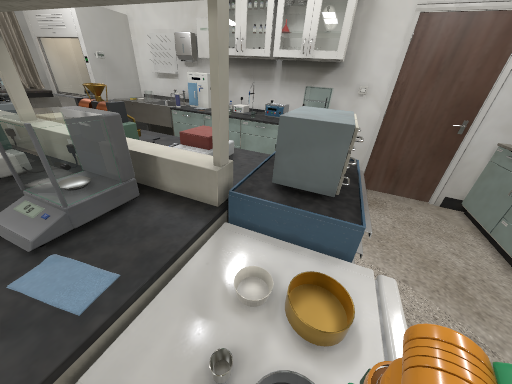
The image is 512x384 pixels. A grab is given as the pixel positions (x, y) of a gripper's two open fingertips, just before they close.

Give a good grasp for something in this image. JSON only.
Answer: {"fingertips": [[252, 316], [254, 296]]}

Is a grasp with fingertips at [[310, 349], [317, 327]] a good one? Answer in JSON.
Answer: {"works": true}

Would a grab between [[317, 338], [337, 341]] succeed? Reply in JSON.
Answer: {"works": false, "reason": "too_narrow"}

